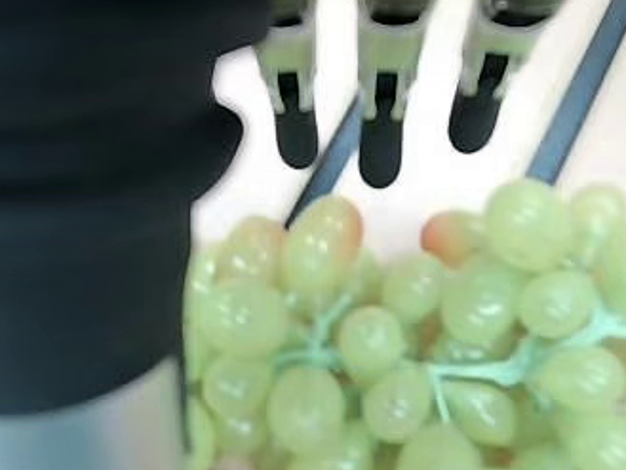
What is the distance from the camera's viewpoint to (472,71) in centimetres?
13.6

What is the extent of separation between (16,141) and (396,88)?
114mm

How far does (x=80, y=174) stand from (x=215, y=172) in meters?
0.01

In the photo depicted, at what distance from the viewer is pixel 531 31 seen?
0.398 ft

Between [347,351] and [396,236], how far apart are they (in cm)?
7.7

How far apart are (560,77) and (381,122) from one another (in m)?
0.12

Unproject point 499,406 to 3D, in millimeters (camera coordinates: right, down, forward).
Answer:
(50, 46, 156)

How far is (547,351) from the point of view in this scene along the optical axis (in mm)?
159

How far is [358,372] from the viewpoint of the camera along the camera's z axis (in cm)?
15.8

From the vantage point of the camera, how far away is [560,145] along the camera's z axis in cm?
23.5

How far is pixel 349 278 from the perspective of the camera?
0.17m

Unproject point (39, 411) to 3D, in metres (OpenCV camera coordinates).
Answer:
(-0.026, 0.017, 0.054)

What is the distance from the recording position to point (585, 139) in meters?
0.23

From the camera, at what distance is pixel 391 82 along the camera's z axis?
0.14 meters

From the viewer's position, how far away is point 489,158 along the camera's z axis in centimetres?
23.6

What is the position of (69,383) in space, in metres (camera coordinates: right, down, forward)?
(-0.023, 0.014, 0.054)

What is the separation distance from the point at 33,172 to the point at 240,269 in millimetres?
126

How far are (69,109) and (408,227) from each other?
189 millimetres
